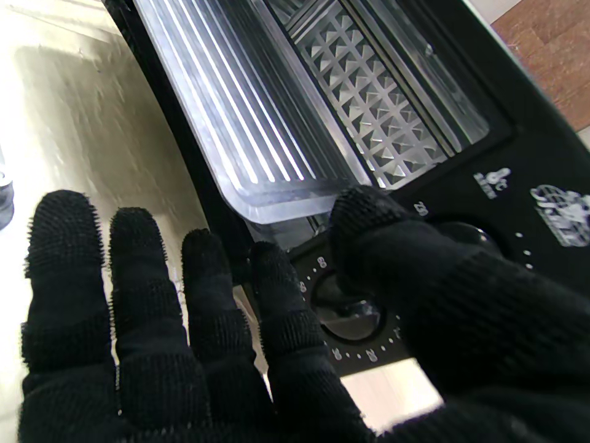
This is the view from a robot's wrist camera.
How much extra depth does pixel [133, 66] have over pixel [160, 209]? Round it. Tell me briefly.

5cm.

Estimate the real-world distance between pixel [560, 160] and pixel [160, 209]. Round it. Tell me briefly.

20cm or so.

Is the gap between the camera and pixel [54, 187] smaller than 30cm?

Yes

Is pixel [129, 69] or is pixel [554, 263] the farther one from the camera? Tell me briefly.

Pixel [129, 69], I'd say.

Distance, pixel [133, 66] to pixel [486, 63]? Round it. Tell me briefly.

Approximately 25cm.

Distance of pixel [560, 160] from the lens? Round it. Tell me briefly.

13cm, roughly.

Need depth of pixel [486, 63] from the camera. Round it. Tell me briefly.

Estimated at 14cm.

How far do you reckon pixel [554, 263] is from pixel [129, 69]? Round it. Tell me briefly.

Straight line: 30cm.

